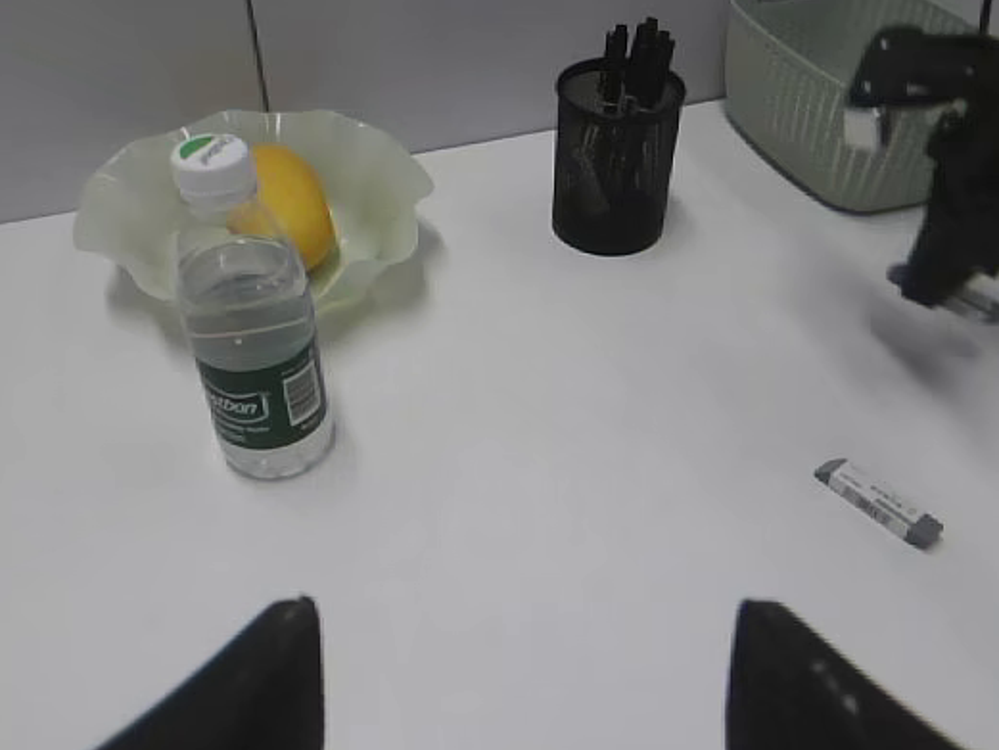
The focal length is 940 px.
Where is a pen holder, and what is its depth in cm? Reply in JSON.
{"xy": [610, 156], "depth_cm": 58.6}
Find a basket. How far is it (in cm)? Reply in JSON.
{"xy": [790, 127], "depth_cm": 69.0}
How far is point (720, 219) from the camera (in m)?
0.67
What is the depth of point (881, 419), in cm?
52.5
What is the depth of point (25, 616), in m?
0.42
